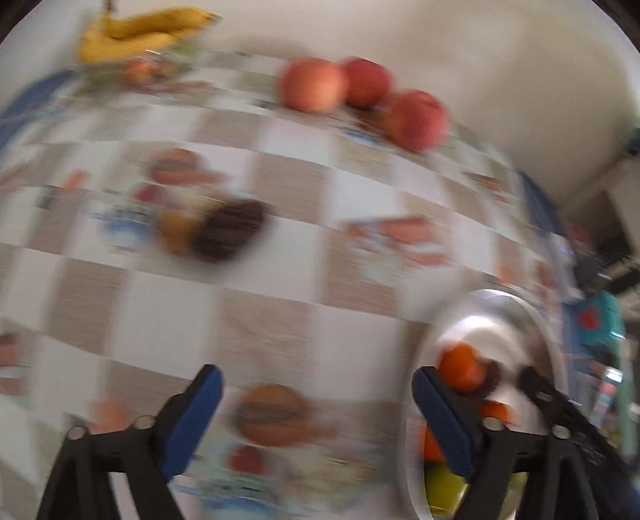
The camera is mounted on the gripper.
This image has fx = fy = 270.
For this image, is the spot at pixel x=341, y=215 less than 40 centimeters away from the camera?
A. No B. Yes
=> B
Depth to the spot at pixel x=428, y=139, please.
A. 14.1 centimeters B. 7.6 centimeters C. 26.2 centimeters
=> C
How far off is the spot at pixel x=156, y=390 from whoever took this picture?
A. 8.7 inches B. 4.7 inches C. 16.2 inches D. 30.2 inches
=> B
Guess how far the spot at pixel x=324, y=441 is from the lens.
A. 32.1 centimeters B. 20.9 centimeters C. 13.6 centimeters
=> C
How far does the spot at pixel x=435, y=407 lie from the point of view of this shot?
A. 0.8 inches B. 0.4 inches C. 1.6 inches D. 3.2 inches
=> D
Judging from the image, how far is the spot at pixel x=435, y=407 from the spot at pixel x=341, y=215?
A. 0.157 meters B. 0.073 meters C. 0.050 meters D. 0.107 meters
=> A
